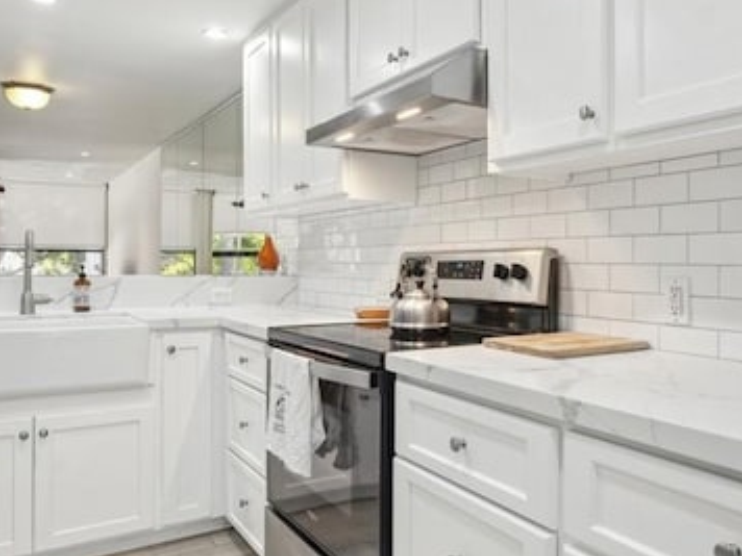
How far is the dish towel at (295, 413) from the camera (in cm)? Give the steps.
Edge pixels: (295, 353), (295, 474)
True size ≈ 37.1 cm
Size in pixels = 474 - 353 = 121 px
Focal length ≈ 620 px
Depth = focal length × true size / size in pixels = 620 × 37.1 / 121 = 190.1 cm
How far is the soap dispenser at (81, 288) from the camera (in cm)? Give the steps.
Edge pixels: (82, 264), (81, 312)
True size ≈ 23.1 cm
Size in pixels = √((82 - 81)² + (312 - 264)²) = 48 px
Depth = focal length × true size / size in pixels = 620 × 23.1 / 48 = 298.4 cm
